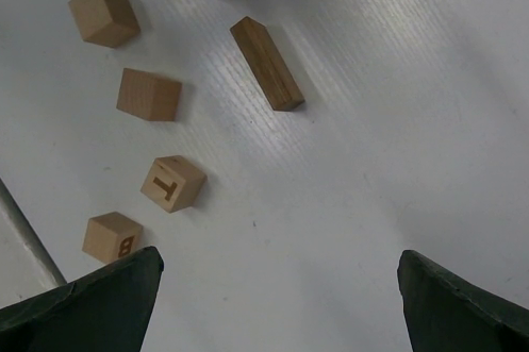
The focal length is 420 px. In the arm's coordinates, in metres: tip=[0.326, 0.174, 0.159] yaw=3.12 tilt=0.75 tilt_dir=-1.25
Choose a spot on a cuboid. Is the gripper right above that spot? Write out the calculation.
Cuboid: at (266, 63)
Spot straight below the gripper: (352, 197)
Error right in the image ≈ -0.050 m
Error up in the image ≈ 0.086 m
Image right, in the arm's axes = (cos(yaw), sin(yaw)) = (cos(3.12), sin(3.12)) = (-1.000, 0.022)
Image up, in the arm's axes = (-sin(yaw), cos(yaw)) = (-0.022, -1.000)
Move = error right · image right + error up · image up = -0.050 · (-1.000, 0.022) + 0.086 · (-0.022, -1.000) = (0.048, -0.087) m
Goal = tip + move = (0.326, 0.174) + (0.048, -0.087) = (0.374, 0.087) m
Length of the move = √(0.048² + (-0.087)²) = 0.099 m
Lined up (within 0.02 m)? 0.099 ≥ 0.02, so no
